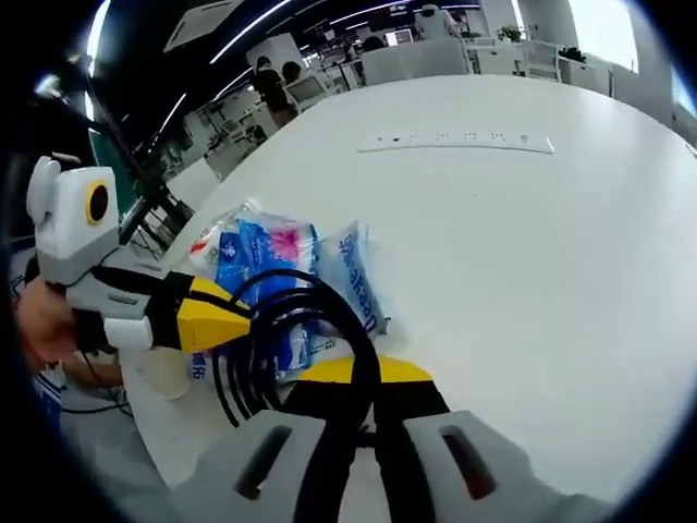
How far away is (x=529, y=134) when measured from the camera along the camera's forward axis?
0.770 feet

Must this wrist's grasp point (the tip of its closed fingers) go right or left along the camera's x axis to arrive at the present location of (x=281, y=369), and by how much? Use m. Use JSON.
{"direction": "left", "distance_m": 0.067}

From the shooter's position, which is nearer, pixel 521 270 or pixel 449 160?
pixel 521 270

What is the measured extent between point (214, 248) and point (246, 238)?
3.30 inches

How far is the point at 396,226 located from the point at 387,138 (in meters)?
0.206

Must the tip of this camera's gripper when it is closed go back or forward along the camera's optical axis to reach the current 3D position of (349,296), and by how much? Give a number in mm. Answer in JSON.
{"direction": "forward", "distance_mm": 37}

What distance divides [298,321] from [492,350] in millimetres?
131

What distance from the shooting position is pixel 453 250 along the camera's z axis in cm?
17.2

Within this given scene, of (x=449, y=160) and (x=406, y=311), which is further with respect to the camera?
(x=449, y=160)

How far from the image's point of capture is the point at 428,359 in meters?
0.129

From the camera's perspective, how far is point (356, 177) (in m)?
0.288

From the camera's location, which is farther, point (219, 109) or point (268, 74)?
point (219, 109)

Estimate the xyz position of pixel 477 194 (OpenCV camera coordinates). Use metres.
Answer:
(0.115, -0.059, 0.199)

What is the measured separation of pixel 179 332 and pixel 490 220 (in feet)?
0.791

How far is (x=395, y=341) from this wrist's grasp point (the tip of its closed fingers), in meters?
0.021

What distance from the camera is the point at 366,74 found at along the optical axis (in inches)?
30.43

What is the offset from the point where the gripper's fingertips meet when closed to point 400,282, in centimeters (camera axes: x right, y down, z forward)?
(1.9, -3.4, 4.4)

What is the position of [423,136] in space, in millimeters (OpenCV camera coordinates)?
(95, -177, 305)

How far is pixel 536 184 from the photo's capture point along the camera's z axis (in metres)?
0.179

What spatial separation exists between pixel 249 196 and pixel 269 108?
11.345 ft

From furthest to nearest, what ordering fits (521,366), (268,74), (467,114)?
(268,74), (467,114), (521,366)

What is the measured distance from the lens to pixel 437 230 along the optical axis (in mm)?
189

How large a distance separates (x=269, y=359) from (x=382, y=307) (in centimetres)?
8.9

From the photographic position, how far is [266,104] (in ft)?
9.886

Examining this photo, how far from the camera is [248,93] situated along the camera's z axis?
3.761 metres

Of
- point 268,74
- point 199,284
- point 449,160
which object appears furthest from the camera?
point 268,74

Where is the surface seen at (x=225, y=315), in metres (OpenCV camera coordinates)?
(-0.080, 0.036, 0.116)
